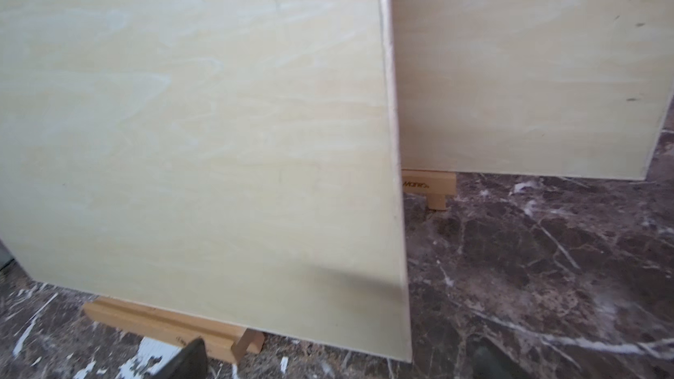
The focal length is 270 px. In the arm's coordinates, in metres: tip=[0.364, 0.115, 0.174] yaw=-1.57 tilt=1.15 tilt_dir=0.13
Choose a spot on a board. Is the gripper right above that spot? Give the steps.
Board: at (177, 163)
Spot straight below the gripper: (399, 370)
Offset right in the picture ≈ -0.109 m
Offset up in the picture ≈ 0.088 m
Picture right, in the arm's axes = (cos(yaw), sin(yaw)) = (cos(-1.57), sin(-1.57)) = (0.001, -1.000)
Picture up, in the arm's axes = (-sin(yaw), cos(yaw)) = (1.000, 0.001)
Move = offset right · picture right + offset up · picture up = -0.109 · (0.001, -1.000) + 0.088 · (1.000, 0.001) = (0.088, 0.109) m
Goal = tip + move = (0.364, 0.115) + (0.088, 0.109) = (0.452, 0.224) m
Length of the move = √(0.088² + 0.109²) = 0.140 m
Lined up (within 0.02 m)? 0.140 ≥ 0.02, so no
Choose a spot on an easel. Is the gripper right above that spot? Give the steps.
Easel: at (171, 327)
Spot straight below the gripper: (399, 370)
Offset right in the picture ≈ -0.189 m
Offset up in the picture ≈ 0.027 m
Picture right, in the arm's axes = (cos(yaw), sin(yaw)) = (cos(-1.57), sin(-1.57)) = (0.001, -1.000)
Picture up, in the arm's axes = (-sin(yaw), cos(yaw)) = (1.000, 0.001)
Move = offset right · picture right + offset up · picture up = -0.189 · (0.001, -1.000) + 0.027 · (1.000, 0.001) = (0.027, 0.189) m
Goal = tip + move = (0.364, 0.115) + (0.027, 0.189) = (0.391, 0.304) m
Length of the move = √(0.027² + 0.189²) = 0.191 m
Lined up (within 0.02 m)? 0.191 ≥ 0.02, so no
